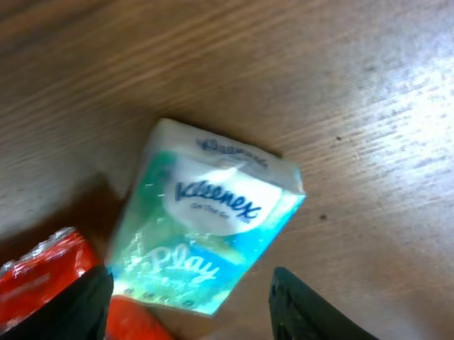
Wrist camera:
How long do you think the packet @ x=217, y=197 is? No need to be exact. 70 mm
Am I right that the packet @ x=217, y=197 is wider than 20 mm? yes
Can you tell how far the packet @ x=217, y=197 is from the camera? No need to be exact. 98 mm
